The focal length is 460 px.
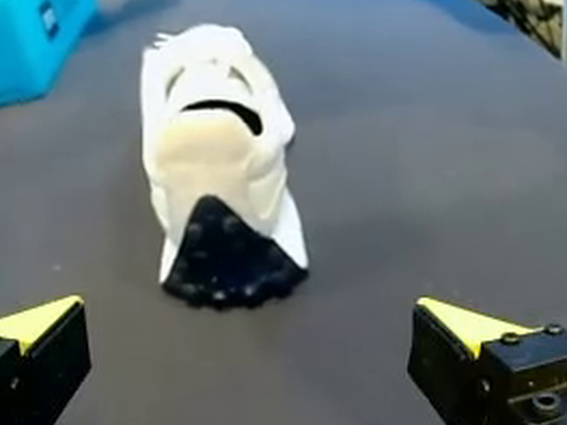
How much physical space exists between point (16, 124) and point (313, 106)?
1.142 feet

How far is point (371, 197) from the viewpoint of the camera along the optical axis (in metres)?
0.34

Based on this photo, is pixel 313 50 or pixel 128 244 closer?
pixel 128 244

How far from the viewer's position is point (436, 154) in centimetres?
36.5

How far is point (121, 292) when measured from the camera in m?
0.29

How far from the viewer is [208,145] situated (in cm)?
21.7

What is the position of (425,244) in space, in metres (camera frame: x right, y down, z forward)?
(0.096, 0.024, 0.300)

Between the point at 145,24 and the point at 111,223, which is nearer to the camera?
the point at 111,223

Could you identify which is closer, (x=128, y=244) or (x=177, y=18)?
(x=128, y=244)

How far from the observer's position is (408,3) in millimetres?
626

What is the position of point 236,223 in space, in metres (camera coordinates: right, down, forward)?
(-0.024, 0.006, 0.233)

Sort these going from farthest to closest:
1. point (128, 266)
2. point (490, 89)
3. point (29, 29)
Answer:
point (29, 29), point (490, 89), point (128, 266)

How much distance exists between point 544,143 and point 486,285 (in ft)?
0.57

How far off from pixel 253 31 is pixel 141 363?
18.78 inches

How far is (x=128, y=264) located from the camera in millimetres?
309

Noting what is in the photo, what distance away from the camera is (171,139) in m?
0.22

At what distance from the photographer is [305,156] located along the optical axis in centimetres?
38.1

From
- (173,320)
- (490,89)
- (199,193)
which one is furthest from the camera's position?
(490,89)

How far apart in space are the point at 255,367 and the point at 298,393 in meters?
0.03

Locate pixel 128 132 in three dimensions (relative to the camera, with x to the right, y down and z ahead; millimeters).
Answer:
(-154, -77, 430)

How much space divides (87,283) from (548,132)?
0.41m

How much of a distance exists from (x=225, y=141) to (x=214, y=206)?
0.03 meters

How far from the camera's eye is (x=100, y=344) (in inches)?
10.25
